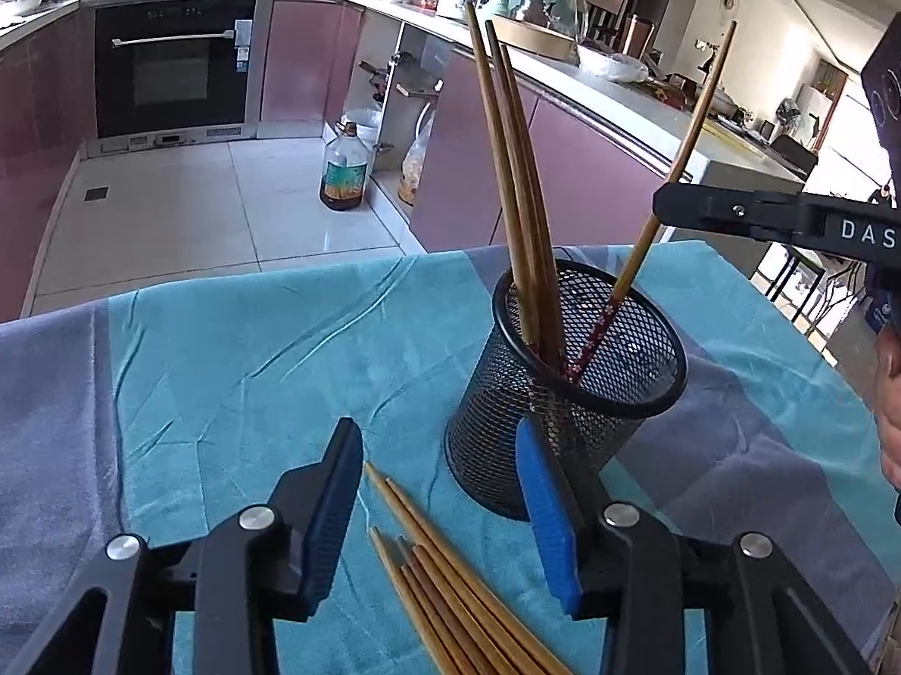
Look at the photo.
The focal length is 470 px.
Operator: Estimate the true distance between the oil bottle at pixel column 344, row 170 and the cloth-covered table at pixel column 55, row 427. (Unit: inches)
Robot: Straight line: 65.1 in.
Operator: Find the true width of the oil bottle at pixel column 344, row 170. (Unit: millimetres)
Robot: Around 181 mm, I'd say.
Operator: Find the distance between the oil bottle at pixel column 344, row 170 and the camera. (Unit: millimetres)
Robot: It's roughly 1711 mm from the lens.
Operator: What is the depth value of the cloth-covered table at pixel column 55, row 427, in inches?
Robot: Maybe 6.9 in.
